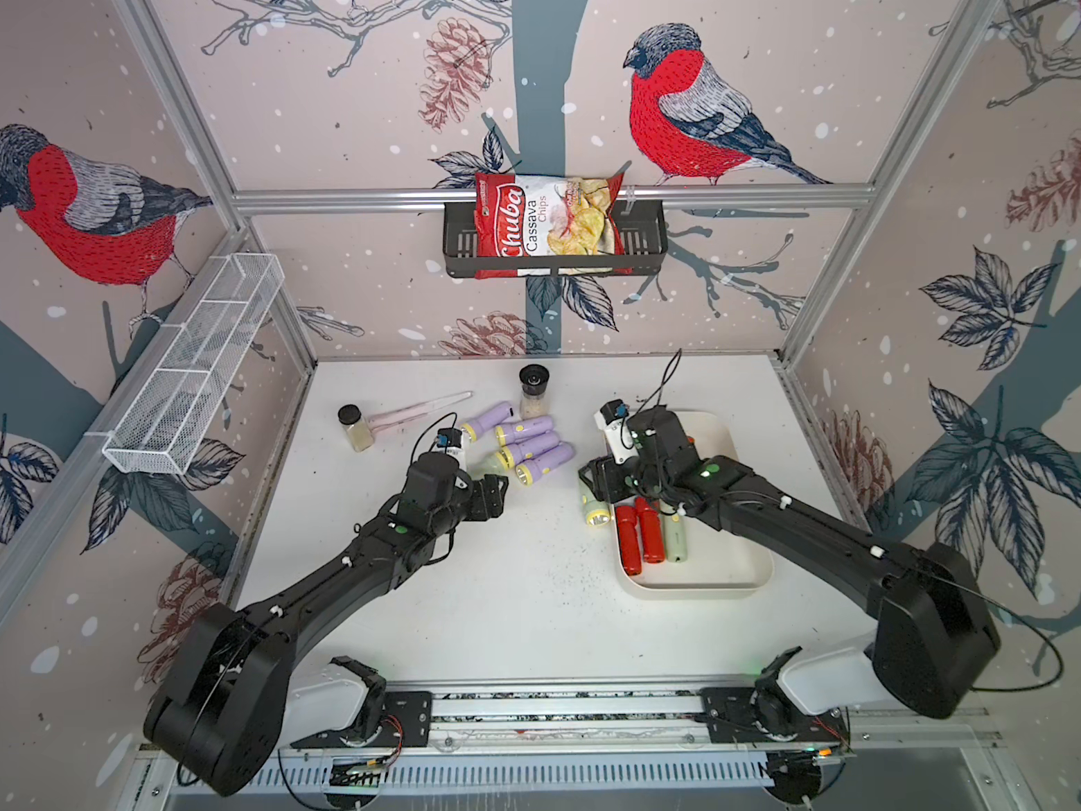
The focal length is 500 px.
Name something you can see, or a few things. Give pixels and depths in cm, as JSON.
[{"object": "red flashlight upright", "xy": [626, 518], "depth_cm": 91.8}, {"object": "red cassava chips bag", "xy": [515, 215], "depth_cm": 88.6}, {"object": "white wire mesh shelf", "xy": [160, 433], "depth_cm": 70.7}, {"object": "black-top pepper grinder", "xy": [533, 378], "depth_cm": 103.8}, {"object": "aluminium front rail", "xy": [640, 721], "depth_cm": 75.7}, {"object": "small glass spice bottle", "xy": [350, 416], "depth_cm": 100.0}]
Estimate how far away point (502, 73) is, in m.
0.822
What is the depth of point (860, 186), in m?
0.937
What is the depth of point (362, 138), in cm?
89.6
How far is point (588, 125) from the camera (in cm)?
88.9
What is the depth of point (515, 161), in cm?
93.3
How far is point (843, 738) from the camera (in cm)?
72.1
